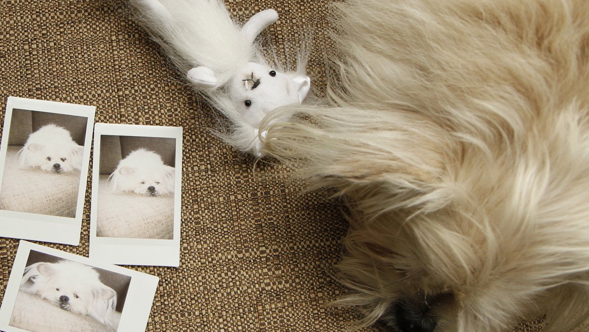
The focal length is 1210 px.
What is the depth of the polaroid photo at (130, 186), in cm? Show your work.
Endpoints: (139, 125), (133, 264)
Actual span ~ 8.6 cm
Apparent span = sqrt((139 - 133)**2 + (264 - 125)**2) = 139 px
Depth = focal length * actual span / apparent span = 1210 * 8.6 / 139 = 74.9 cm
